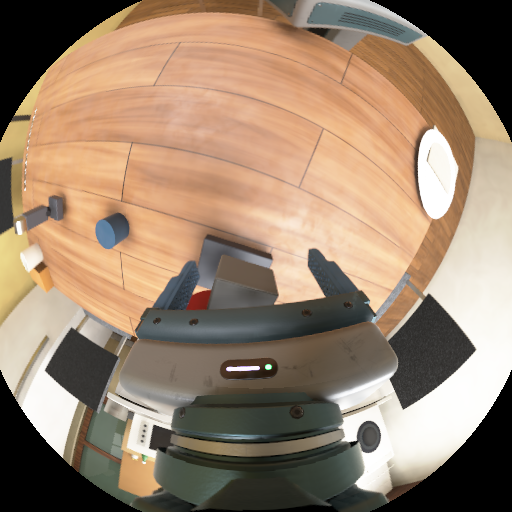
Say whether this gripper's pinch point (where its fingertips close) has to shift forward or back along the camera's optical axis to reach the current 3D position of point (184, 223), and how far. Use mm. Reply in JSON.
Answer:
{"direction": "forward", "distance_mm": 97}

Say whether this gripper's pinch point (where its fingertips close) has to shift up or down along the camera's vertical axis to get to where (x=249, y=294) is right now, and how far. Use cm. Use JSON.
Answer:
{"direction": "down", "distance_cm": 1.8}

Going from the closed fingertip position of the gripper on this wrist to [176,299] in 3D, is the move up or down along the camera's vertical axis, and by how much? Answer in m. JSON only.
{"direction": "down", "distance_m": 0.024}

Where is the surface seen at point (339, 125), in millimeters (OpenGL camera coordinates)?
(135, 210, -191)

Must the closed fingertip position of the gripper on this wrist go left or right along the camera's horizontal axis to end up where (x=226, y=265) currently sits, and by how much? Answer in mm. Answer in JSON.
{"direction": "left", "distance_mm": 18}

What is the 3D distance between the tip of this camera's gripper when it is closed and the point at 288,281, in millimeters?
177

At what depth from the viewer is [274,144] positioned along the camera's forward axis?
210 mm

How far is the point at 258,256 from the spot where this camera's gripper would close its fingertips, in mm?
91

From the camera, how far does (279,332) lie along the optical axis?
0.06 metres

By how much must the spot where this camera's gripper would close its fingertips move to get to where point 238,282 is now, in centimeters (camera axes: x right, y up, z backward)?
(-0.8, -1.0, 5.6)

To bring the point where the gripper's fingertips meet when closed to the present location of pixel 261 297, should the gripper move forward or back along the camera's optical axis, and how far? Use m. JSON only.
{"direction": "back", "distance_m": 0.052}

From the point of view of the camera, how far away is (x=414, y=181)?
225 millimetres

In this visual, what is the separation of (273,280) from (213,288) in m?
0.04

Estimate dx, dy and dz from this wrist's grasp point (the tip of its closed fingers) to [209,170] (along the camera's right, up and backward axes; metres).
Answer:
(-0.066, 0.136, -0.061)

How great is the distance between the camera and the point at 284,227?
27.2 cm

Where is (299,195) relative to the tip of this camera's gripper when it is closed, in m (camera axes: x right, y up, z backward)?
(0.072, 0.102, -0.084)

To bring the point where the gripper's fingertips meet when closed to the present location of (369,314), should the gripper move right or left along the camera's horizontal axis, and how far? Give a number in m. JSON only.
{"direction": "right", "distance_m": 0.054}

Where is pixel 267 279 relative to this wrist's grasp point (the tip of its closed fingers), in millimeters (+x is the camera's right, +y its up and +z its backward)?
(12, -10, 40)

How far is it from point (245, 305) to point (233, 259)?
0.04 metres

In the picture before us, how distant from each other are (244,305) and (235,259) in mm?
38
